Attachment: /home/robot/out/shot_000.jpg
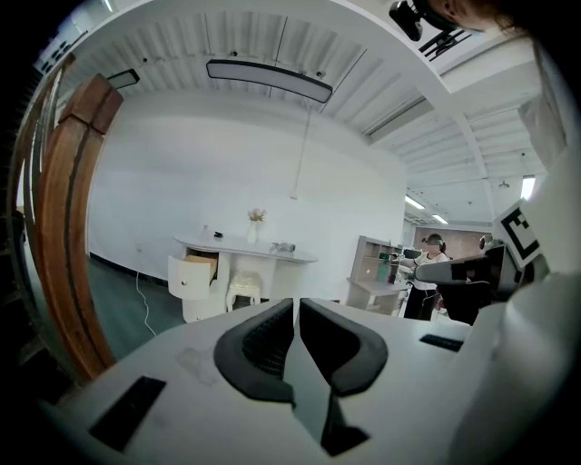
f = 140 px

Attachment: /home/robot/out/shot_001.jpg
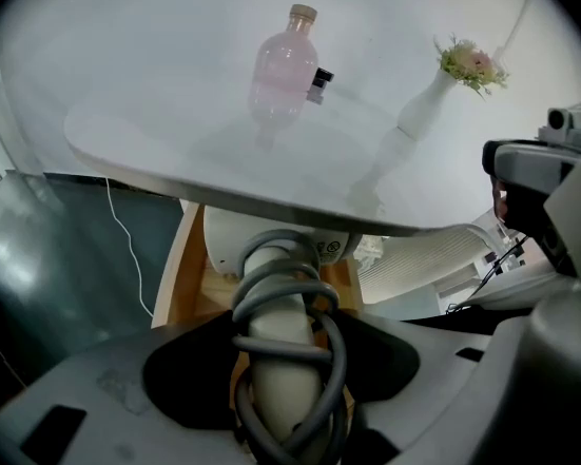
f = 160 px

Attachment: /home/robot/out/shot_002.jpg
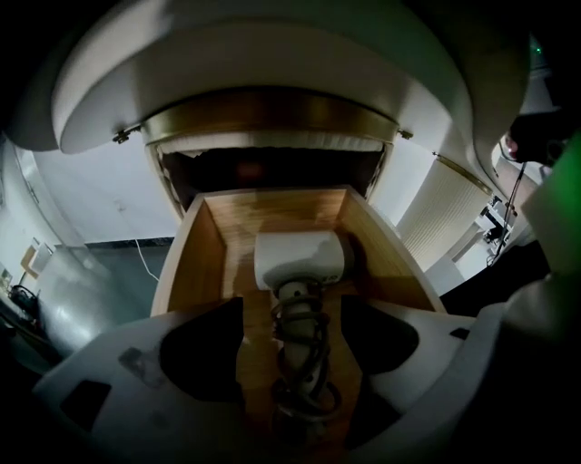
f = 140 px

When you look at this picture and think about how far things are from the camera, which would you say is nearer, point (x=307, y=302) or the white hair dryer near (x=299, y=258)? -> Point (x=307, y=302)
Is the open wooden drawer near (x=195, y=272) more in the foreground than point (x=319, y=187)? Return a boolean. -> True
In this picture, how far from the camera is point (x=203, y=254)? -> 0.14 m
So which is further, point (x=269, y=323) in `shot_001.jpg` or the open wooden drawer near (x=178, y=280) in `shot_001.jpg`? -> The open wooden drawer near (x=178, y=280) in `shot_001.jpg`
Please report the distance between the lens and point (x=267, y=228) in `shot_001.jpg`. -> 0.10 m
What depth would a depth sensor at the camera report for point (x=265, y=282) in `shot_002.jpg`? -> 0.14 m
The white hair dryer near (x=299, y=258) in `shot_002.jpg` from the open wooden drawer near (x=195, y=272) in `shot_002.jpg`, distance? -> 0.11 m
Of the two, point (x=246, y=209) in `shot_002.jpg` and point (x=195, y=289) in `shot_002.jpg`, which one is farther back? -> Point (x=246, y=209) in `shot_002.jpg`
